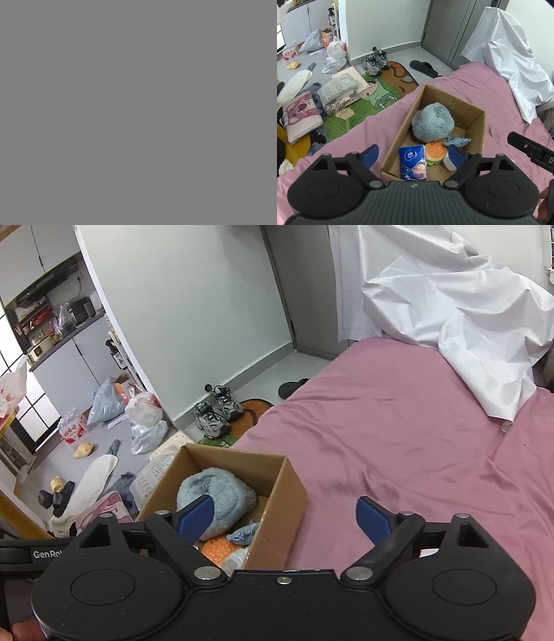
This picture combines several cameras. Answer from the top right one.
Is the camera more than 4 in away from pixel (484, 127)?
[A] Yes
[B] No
[A]

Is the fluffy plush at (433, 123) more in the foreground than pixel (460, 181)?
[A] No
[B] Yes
[A]

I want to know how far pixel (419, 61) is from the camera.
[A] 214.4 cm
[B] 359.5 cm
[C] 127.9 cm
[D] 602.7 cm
[C]

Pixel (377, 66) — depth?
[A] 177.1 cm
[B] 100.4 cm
[B]

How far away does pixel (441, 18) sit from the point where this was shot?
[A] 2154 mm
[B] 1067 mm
[B]

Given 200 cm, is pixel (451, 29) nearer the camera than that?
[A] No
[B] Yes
[B]

